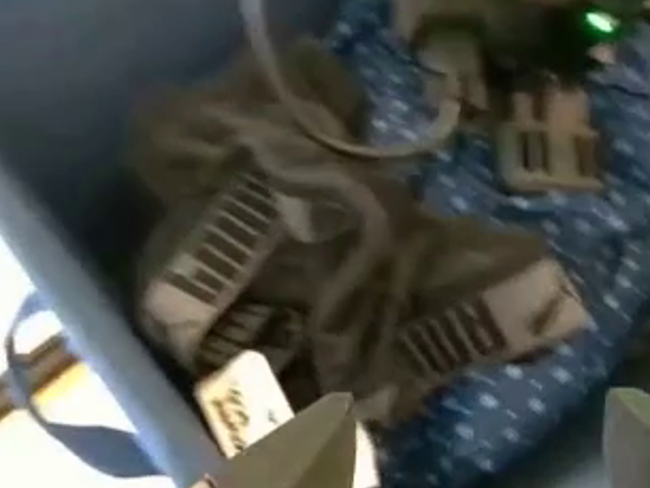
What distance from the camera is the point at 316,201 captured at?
29.9cm

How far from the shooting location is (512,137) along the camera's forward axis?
0.288 meters

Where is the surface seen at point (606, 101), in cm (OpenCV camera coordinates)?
(12.3, -6.3, 29.5)

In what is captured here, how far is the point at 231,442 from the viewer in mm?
257

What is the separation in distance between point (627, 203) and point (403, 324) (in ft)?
0.364

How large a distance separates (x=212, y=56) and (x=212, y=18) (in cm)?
1.9

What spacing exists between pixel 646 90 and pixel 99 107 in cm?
25.6

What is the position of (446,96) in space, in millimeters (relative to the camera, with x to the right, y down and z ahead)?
(53, -63, 298)

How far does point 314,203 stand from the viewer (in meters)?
0.299

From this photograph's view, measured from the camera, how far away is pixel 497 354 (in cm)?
27.8

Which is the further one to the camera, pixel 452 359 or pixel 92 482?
pixel 92 482

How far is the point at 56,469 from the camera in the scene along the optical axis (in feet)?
1.496

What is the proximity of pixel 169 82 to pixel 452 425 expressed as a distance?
0.222m

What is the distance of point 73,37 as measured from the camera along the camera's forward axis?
0.330m

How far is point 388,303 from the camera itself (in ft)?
0.948

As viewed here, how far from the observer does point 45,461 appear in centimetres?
45.8

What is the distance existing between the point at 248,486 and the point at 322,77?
0.272 m

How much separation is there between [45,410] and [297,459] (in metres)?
0.441

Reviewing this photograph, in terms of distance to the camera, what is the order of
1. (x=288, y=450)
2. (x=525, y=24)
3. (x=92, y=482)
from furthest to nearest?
(x=92, y=482)
(x=525, y=24)
(x=288, y=450)

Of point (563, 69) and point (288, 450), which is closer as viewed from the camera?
point (288, 450)

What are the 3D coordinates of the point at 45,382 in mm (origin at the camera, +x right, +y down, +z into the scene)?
(-184, 93, 478)

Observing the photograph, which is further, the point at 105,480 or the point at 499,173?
the point at 105,480

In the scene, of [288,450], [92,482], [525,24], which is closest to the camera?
[288,450]
